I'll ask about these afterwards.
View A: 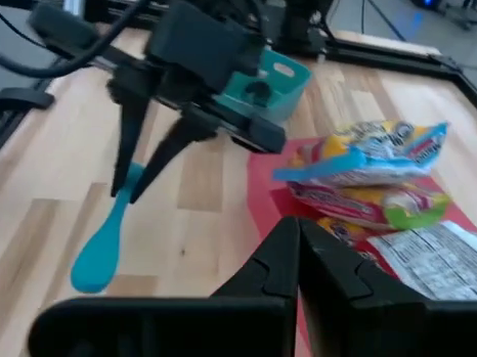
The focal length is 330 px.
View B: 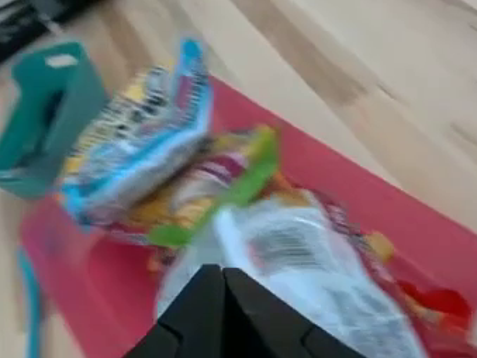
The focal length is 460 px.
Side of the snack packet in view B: left.
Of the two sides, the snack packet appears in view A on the right.
